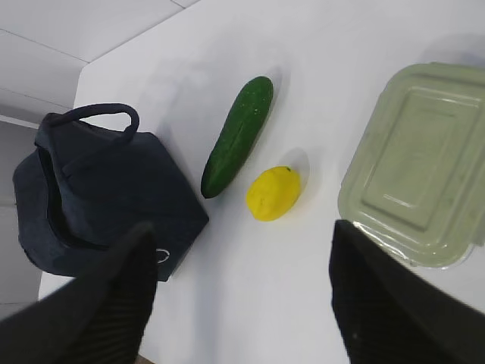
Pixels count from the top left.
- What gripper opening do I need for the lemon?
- 65 millimeters
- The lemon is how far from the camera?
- 378 millimeters
